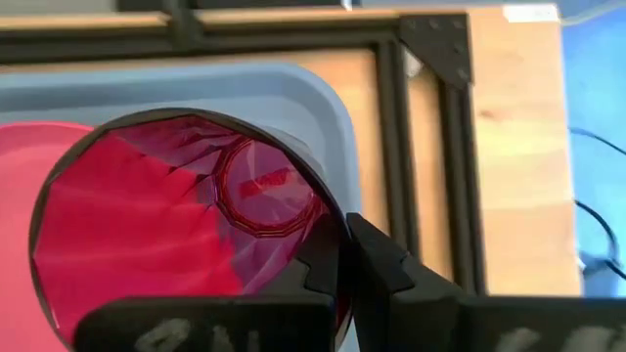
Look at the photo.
### Work out how far point (340, 21) is from the camera's viewpoint.
24.6 centimeters

### Can you tell how far point (563, 256) is from the camera?
28.4 centimeters

### Judging from the image, how far is point (563, 256) from point (476, 28)?
21.8 centimeters

### Can you tell if point (476, 28) is closer to the camera than point (127, 67)?
No

### point (503, 330) vs point (516, 131), which is further away
Point (516, 131)

### Estimate the camera's range to point (368, 124).
26.6 centimeters

### Calculate the distance from point (516, 131) to point (127, 67).
32.2 centimeters

### How much is the distance from point (340, 21) to point (503, 330)?
25.2 centimeters

